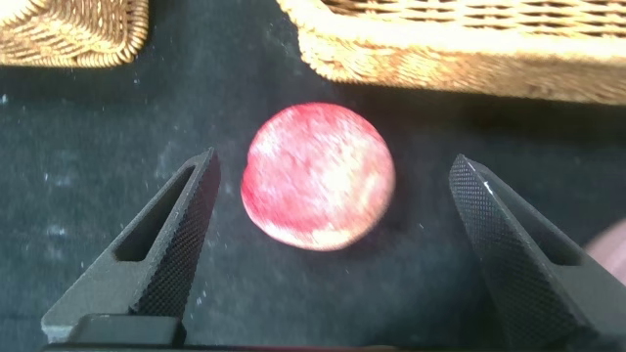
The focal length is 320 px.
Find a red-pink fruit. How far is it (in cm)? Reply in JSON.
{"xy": [318, 175], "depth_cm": 11.8}
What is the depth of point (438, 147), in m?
0.17
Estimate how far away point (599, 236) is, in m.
0.17
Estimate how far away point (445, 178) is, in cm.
17.6
